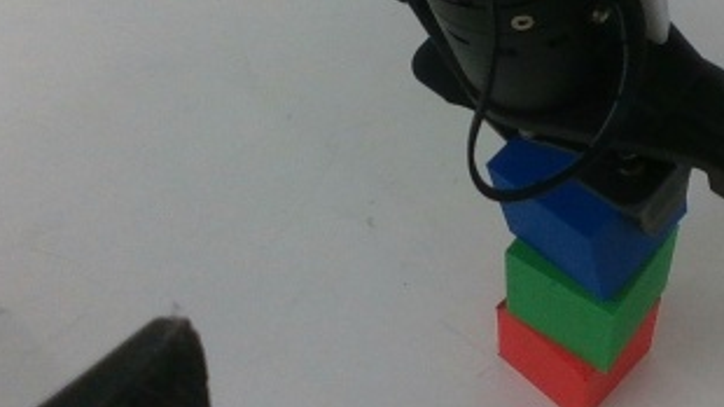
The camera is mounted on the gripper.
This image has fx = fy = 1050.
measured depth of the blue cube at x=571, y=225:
35.2 cm
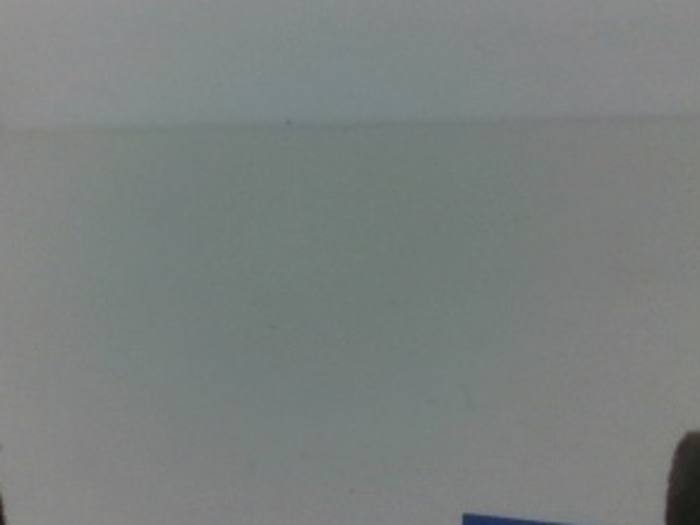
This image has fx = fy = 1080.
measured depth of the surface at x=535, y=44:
60.1 cm
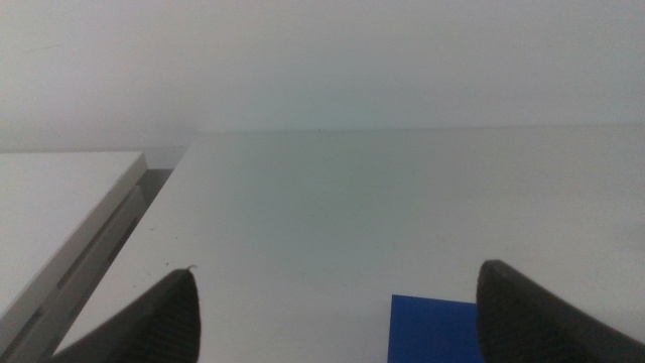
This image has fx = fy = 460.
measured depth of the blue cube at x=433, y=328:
26.5 cm
